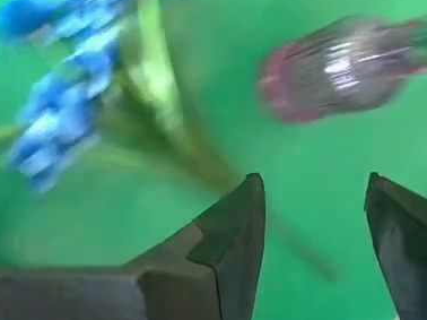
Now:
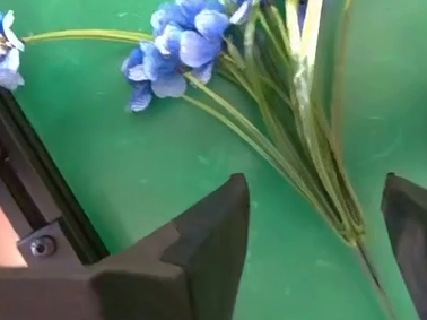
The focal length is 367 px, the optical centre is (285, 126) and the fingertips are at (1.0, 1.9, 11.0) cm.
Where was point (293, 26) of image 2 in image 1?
[149, 77]
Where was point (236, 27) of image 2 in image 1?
[100, 95]
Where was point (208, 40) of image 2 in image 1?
[81, 116]
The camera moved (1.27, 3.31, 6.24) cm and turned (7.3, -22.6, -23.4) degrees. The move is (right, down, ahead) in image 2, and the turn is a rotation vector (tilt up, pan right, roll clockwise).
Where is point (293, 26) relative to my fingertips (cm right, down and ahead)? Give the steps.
Same point in image 1: (149, 77)
Lens distortion: small
Corrected for the turn = (149, 77) rotated by (-7.3, 22.6, 23.4) degrees = (316, 106)
Disparity in y = 106 - 26 = 80 px
Pixels from centre = 106 - 126 = -20 px
Depth = (focal length * move down - pixels from centre * move ahead) / disparity = (367 * 3.31 - (-20) * 6.24) / 80 = (1214.77 - (-124.8)) / 80 = 1339.57 / 80 = 16.7 cm
Right of the camera = (x - centre x) * depth / focal length = (293 - 285) * 16.7 / 367 = 0.4 cm
Down from the camera = (y - centre y) * depth / focal length = (26 - 126) * 16.7 / 367 = -4.6 cm
From the fingertips = (right, down, depth) - fingertips = (0.4, -4.6, 16.7) - (1.0, 1.9, 11.0) = (-0.6, -6.5, 5.7) cm
Is that point where the fingertips would close? no
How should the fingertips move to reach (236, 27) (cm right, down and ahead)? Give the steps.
Same point in image 1: (100, 95)
Lens distortion: small
Corrected for the turn = (100, 95) rotated by (-7.3, 22.6, 23.4) degrees = (271, 106)
Disparity in y = 106 - 27 = 79 px
Pixels from centre = 106 - 126 = -20 px
Depth = (focal length * move down - pixels from centre * move ahead) / disparity = (367 * 3.31 - (-20) * 6.24) / 79 = (1214.77 - (-124.8)) / 79 = 1339.57 / 79 = 17.0 cm
Right of the camera = (x - centre x) * depth / focal length = (236 - 285) * 17.0 / 367 = -2.3 cm
Down from the camera = (y - centre y) * depth / focal length = (27 - 126) * 17.0 / 367 = -4.6 cm
From the fingertips = (right, down, depth) - fingertips = (-2.3, -4.6, 17.0) - (1.0, 1.9, 11.0) = (-3.3, -6.5, 6.0) cm
Is that point where the fingertips would close? no
